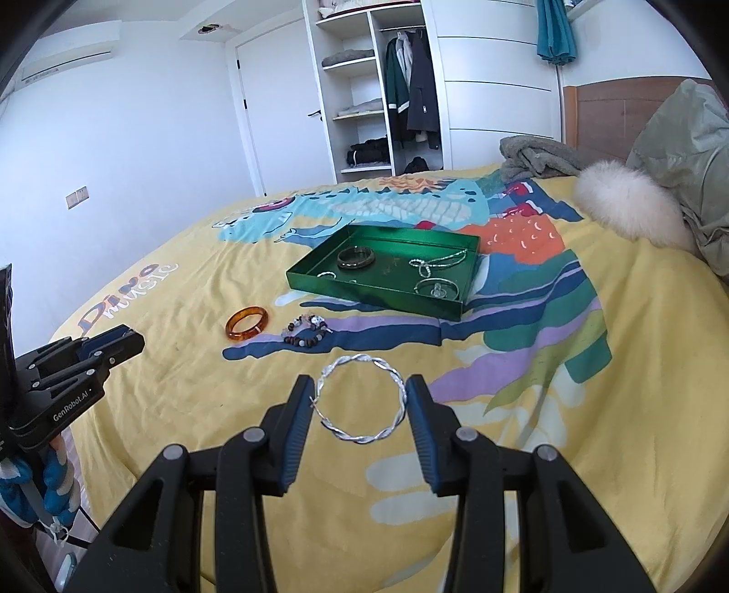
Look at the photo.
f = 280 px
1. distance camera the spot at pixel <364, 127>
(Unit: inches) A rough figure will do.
73 in
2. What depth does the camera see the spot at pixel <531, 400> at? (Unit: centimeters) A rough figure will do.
23 cm
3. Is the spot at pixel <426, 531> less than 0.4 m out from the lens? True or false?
true
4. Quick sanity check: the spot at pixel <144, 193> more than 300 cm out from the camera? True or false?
false
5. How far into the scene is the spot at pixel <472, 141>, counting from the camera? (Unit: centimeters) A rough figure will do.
130 cm
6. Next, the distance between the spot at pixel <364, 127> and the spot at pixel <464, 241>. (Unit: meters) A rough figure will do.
1.86 m
